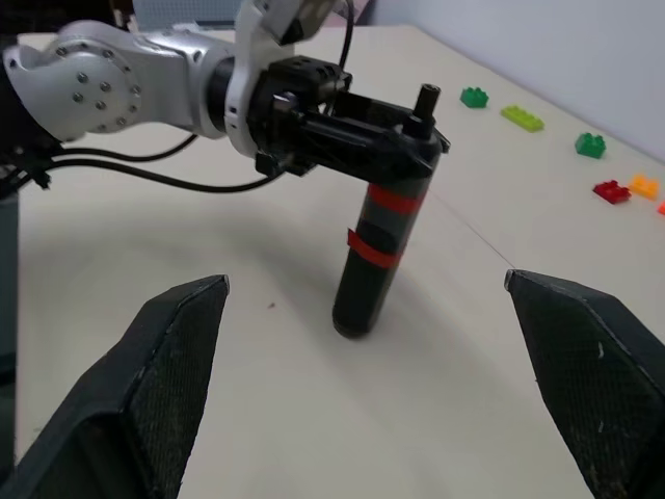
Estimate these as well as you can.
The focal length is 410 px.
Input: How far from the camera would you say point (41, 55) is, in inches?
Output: 9.0 inches
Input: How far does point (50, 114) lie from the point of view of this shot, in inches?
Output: 9.1 inches
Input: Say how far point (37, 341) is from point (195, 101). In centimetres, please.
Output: 18.5 centimetres
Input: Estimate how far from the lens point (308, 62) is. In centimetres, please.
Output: 22.7 centimetres
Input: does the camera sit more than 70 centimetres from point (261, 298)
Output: no
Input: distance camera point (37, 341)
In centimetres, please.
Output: 26.2 centimetres
